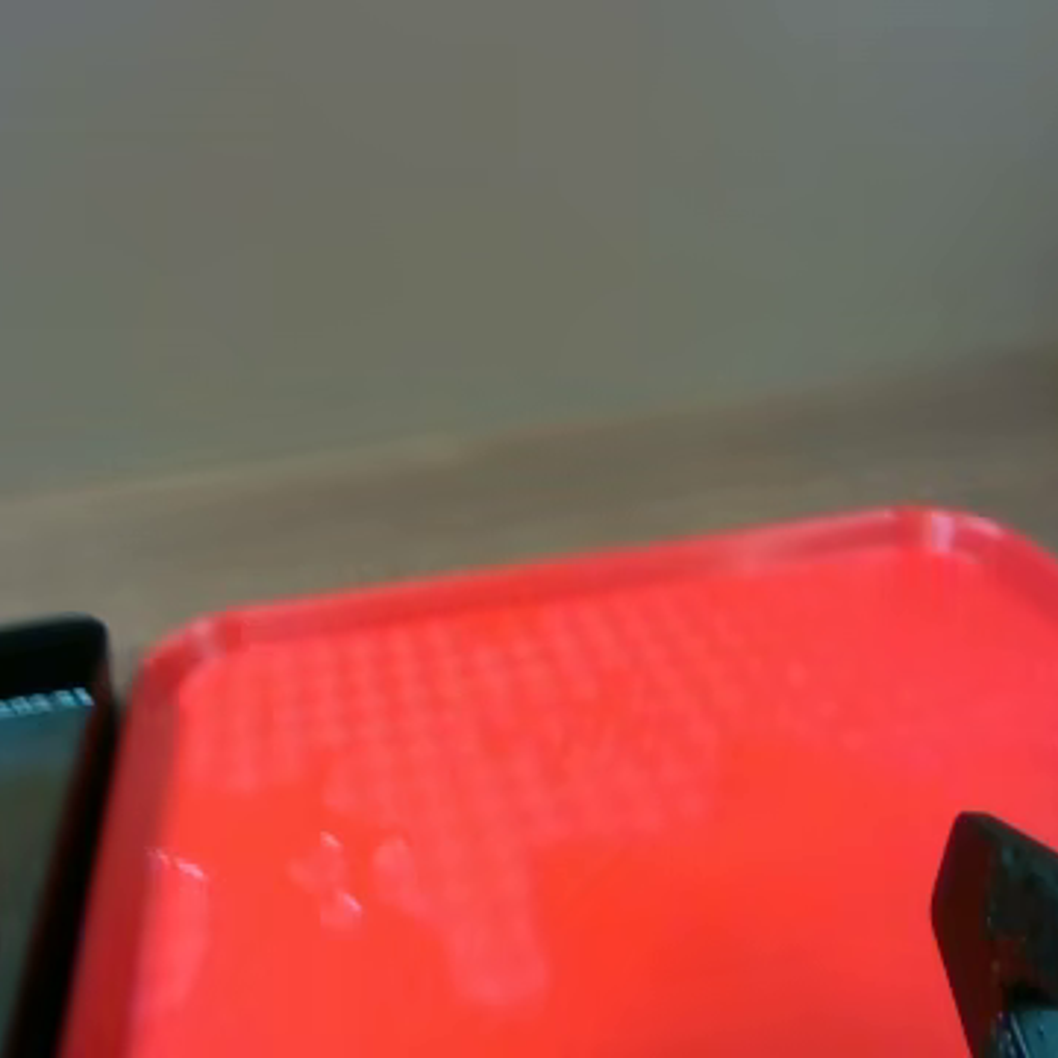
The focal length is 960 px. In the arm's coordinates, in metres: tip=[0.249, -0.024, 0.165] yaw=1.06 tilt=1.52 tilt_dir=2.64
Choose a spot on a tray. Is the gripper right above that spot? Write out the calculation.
Tray: pixel (536, 806)
Going straight down, the gripper lands: below the image
Offset right in the image ≈ 0.014 m
Offset up in the image ≈ 0.180 m
Image right, in the arm's axes = (cos(yaw), sin(yaw)) = (cos(1.06), sin(1.06)) = (0.489, 0.872)
Image up, in the arm's axes = (-sin(yaw), cos(yaw)) = (-0.872, 0.489)
Move = offset right × image right + offset up × image up = 0.014 × (0.489, 0.872) + 0.180 × (-0.872, 0.489) = (-0.150, 0.100) m
Goal = tip + move = (0.249, -0.024) + (-0.150, 0.100) = (0.099, 0.076) m
Distance to move = √((-0.150)² + 0.100²) = 0.180 m
Lined up (within 0.02 m)? 0.180 ≥ 0.02, so no
